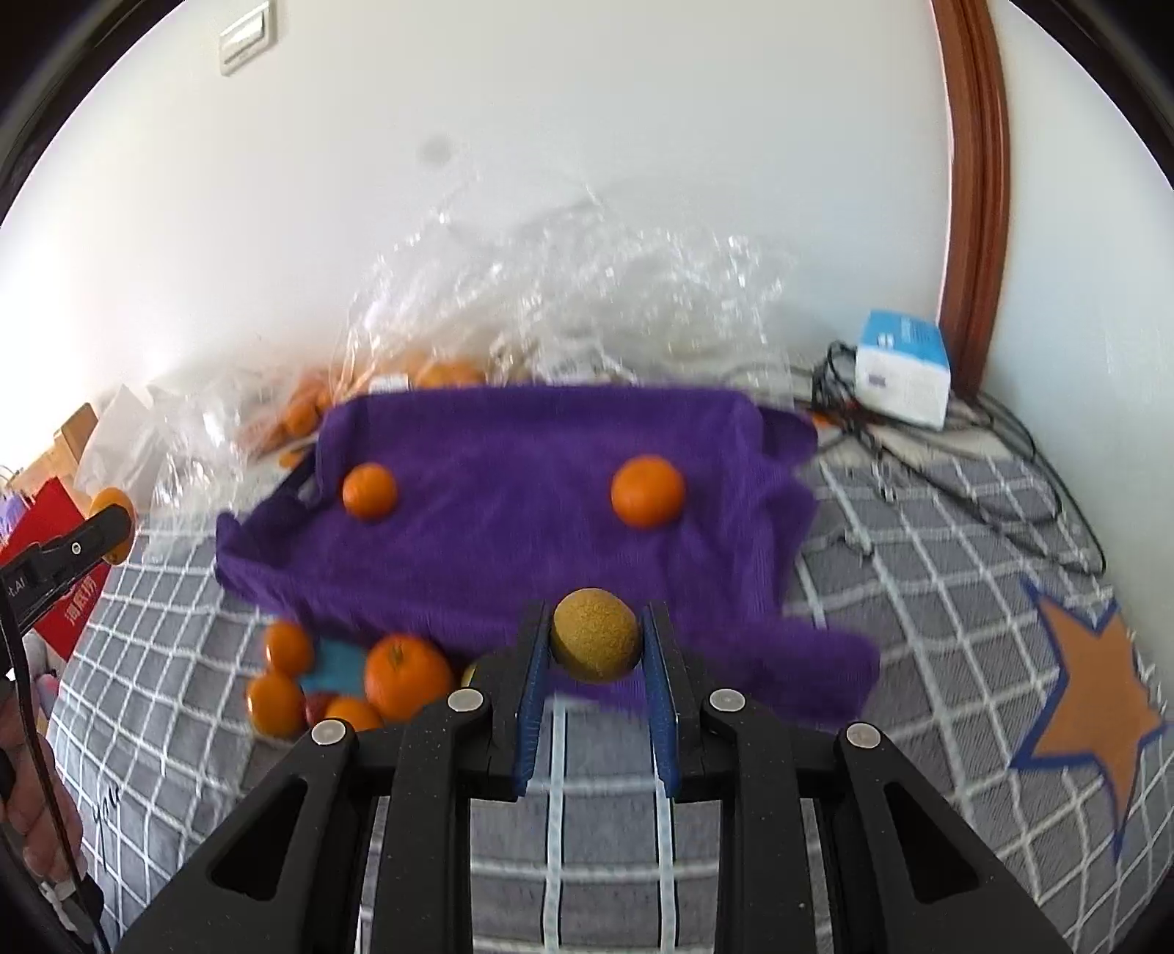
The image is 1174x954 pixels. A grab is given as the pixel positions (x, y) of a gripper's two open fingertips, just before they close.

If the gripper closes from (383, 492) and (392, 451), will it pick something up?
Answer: No

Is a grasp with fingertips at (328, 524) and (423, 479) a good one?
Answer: Yes

